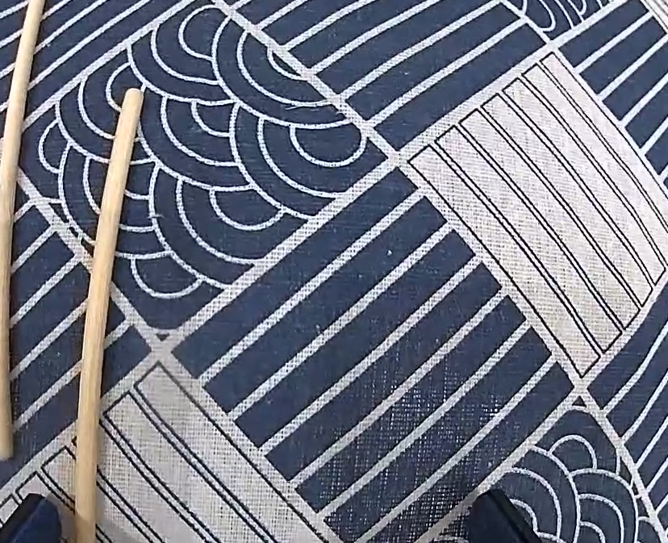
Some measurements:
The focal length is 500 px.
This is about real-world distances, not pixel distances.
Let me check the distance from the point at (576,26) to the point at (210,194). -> 0.139 meters
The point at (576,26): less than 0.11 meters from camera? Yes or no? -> no
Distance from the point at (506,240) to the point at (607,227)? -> 0.037 meters
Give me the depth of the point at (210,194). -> 0.116 meters
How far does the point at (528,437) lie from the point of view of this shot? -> 0.115 meters
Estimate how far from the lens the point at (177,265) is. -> 0.111 meters
